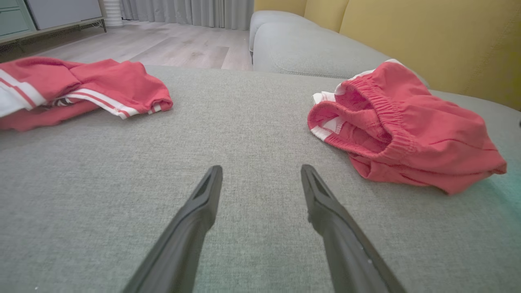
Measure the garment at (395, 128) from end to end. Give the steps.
Physical span ~ 15.2 cm
Edge pixels: (335, 89), (475, 182)
Span in pixels = sqrt((475 - 335)**2 + (182 - 89)**2) = 168 px
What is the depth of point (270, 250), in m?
0.130
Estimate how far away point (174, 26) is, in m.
2.880
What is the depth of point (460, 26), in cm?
59.6
